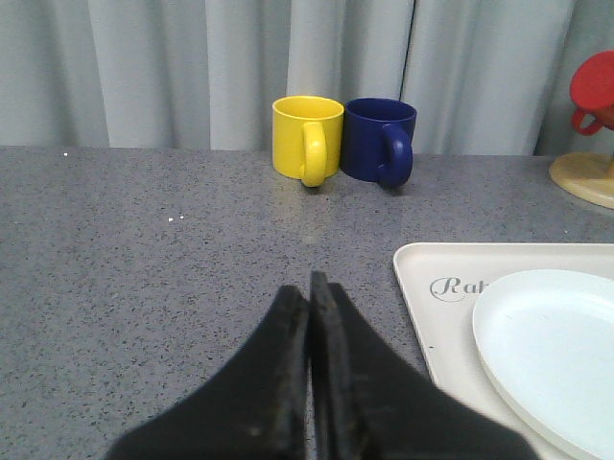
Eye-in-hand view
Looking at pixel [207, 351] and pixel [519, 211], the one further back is pixel [519, 211].
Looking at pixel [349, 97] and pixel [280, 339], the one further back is pixel [349, 97].
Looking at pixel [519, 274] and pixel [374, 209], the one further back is pixel [374, 209].
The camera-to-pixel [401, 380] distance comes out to 7 cm.
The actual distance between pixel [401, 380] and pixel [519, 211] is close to 52 cm.
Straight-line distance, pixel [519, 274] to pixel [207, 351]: 26 cm.
